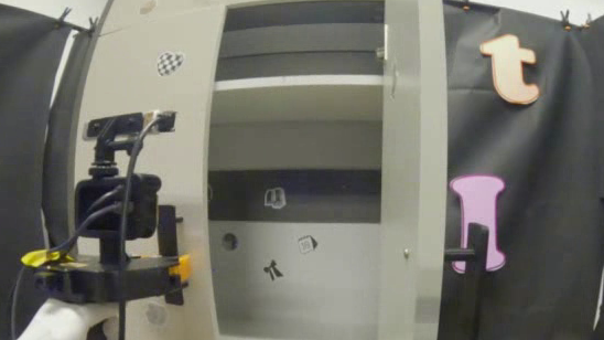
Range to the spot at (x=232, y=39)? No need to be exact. 66cm
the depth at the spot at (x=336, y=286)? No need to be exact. 77cm
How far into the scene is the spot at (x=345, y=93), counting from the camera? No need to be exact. 51cm
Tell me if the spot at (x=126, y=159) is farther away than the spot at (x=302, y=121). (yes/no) No
